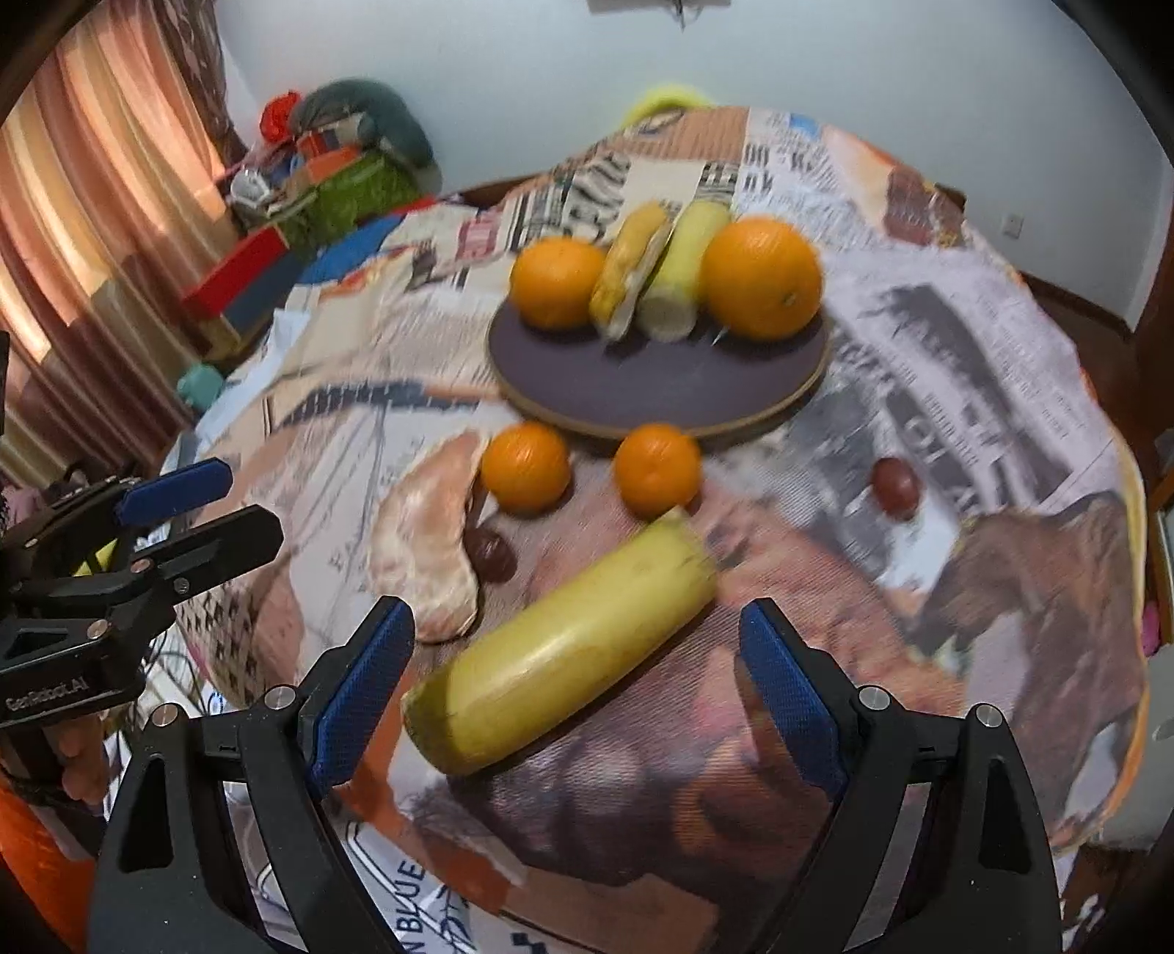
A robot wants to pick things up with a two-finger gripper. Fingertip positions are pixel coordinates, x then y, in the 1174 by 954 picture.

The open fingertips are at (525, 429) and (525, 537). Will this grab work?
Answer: Yes

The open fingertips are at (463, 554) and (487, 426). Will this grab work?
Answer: No

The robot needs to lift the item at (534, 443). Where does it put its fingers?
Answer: [[493, 539], [559, 425]]

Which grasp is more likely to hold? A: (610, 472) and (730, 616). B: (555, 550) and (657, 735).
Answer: B

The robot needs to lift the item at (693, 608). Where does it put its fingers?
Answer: [[529, 597], [627, 721]]

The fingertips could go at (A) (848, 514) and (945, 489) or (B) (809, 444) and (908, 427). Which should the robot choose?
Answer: A

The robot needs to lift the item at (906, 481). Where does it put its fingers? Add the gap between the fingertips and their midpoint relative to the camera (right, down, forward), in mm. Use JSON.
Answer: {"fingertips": [[859, 498], [925, 478]], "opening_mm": 37, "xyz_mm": [130, 0, 152]}

